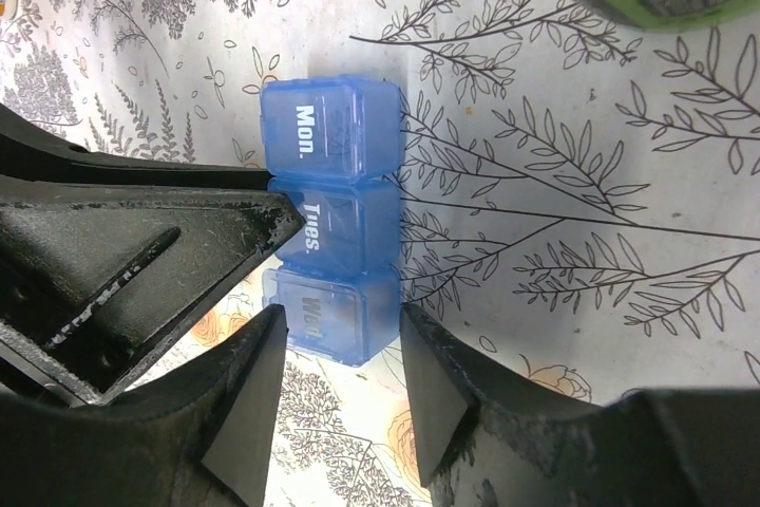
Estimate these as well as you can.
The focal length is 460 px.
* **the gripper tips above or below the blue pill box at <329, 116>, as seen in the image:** Below.
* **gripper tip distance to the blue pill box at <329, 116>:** 6 centimetres.
